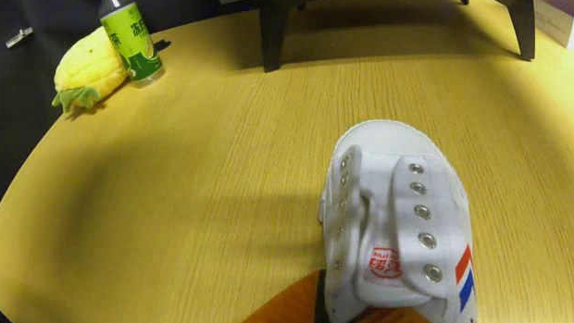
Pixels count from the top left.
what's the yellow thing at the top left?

a plush toy

Depth comparison between the green-labelled bottle @ <131, 35> and the wooden table @ <182, 174>: which is farther?

green-labelled bottle

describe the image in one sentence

A wrist or gripper camera looks down at a light wooden table, with a white shoe by the orange gripper, and a yellow plush toy, a green-labelled bottle and black legs of some stand farther back.

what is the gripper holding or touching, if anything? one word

shoe

